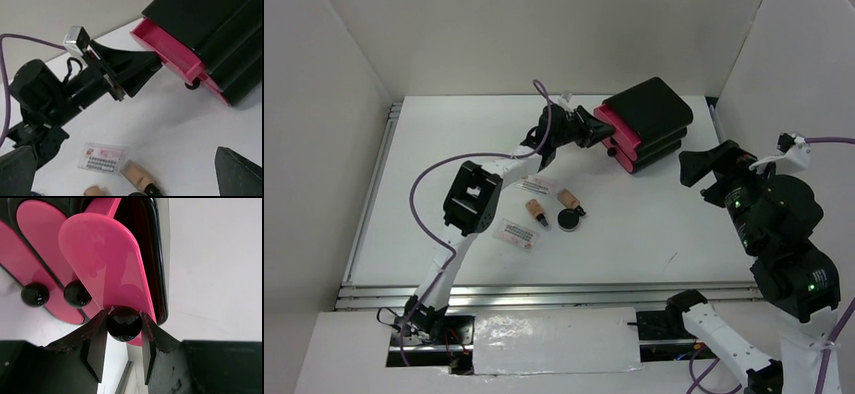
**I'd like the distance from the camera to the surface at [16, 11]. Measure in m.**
Roughly 0.843 meters.

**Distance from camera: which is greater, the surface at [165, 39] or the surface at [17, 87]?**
It's the surface at [165, 39].

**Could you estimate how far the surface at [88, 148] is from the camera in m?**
The camera is 0.737 meters from the surface at [88, 148].

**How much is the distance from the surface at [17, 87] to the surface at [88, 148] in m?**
About 0.299 meters.

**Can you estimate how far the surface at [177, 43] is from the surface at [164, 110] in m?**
Approximately 0.186 meters.

